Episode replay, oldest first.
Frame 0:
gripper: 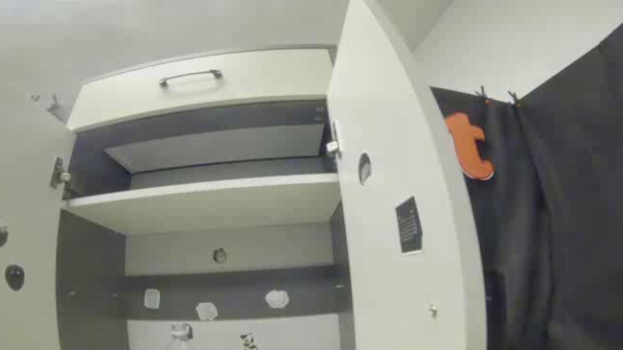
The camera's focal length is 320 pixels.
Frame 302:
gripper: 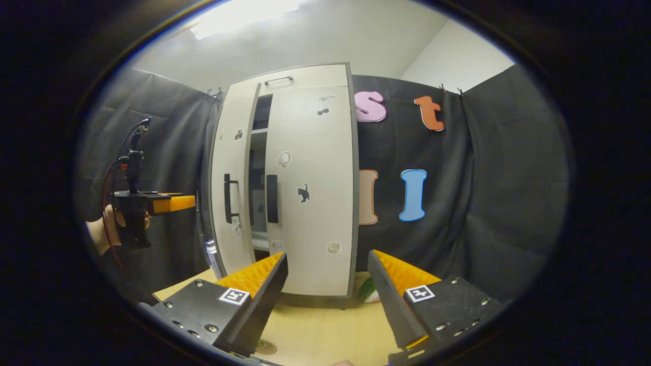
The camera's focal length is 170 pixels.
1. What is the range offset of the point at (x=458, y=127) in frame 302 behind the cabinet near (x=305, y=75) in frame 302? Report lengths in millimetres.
264
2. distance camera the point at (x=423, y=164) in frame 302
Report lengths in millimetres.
818
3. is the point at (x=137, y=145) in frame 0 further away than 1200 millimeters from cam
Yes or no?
No
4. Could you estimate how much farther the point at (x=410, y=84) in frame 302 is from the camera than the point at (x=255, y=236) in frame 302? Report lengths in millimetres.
124
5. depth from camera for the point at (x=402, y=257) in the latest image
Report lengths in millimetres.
883
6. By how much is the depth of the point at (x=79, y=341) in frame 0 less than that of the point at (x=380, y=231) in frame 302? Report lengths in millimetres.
525
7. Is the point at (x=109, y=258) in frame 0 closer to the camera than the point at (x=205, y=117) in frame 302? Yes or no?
Yes
